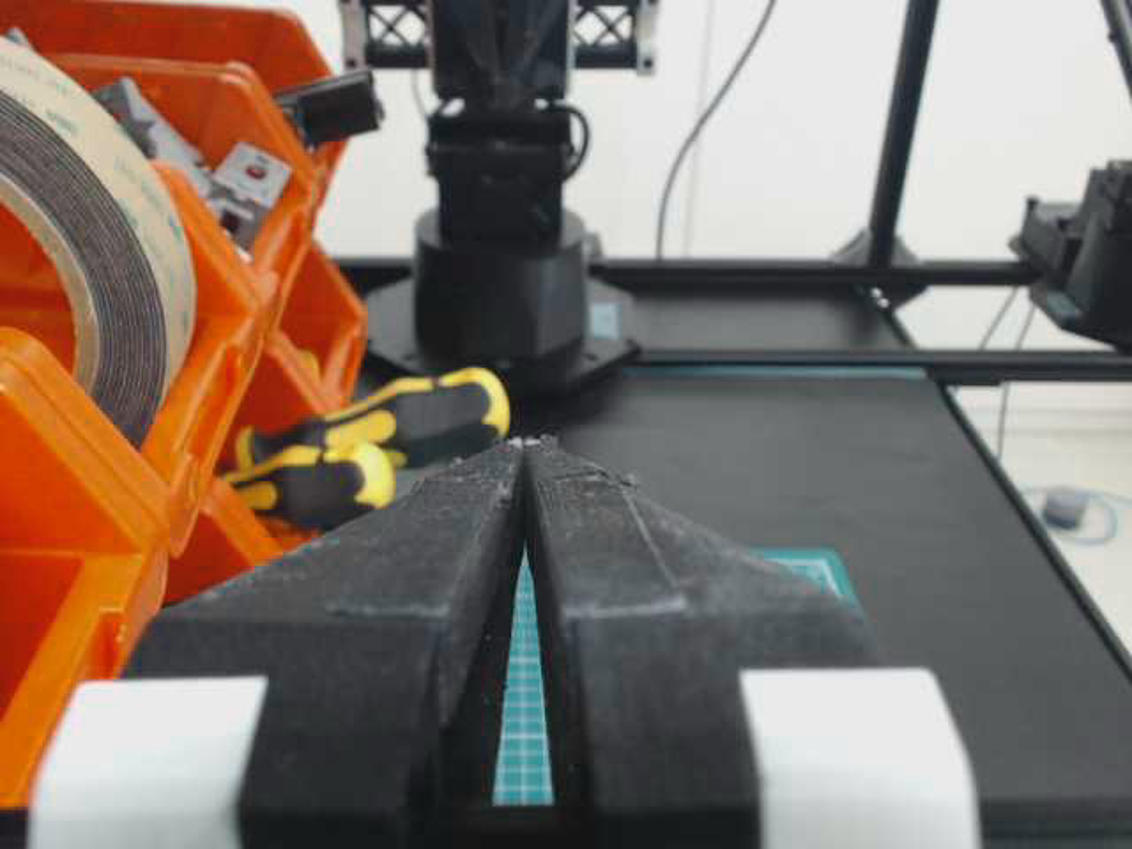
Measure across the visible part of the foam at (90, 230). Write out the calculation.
True size ≈ 3.1 cm
Endpoints: (44, 251), (169, 197)
Size in pixels = √((169 - 44)² + (251 - 197)²) = 136 px
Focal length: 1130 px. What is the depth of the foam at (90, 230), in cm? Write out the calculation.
Distance from the camera = focal length · true size / size in pixels = 1130 · 3.1 / 136 = 25.8 cm
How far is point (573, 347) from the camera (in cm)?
80.9
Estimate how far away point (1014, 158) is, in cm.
192.5
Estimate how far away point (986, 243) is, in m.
2.001
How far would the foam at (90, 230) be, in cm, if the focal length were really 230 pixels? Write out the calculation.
Distance from the camera = focal length · true size / size in pixels = 230 · 3.1 / 136 = 5.2 cm
